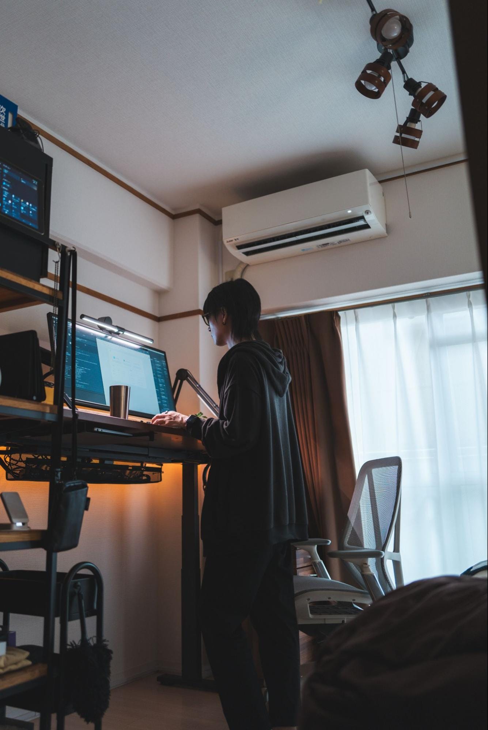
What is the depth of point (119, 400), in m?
2.518
